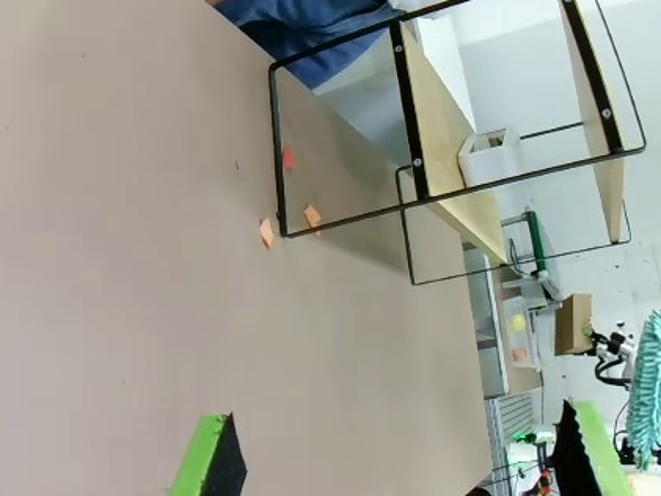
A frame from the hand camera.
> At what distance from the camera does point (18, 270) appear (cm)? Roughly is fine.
30
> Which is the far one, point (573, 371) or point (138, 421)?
point (573, 371)
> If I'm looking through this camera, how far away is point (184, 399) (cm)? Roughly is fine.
40
